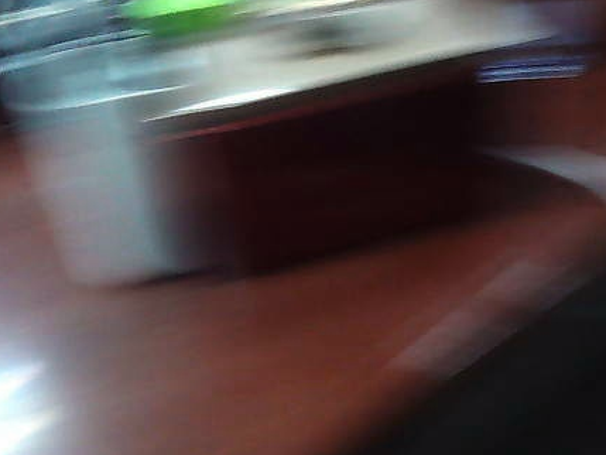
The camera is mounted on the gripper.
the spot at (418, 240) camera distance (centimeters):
33
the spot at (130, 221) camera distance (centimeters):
32
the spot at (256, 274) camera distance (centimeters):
33
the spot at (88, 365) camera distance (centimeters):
29
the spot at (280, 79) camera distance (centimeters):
30
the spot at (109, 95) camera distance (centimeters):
29
